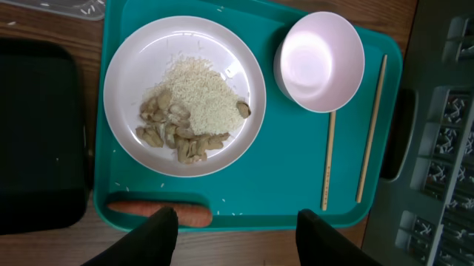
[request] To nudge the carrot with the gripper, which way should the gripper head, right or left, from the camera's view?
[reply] Left
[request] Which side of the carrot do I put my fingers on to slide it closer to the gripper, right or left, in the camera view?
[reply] Left
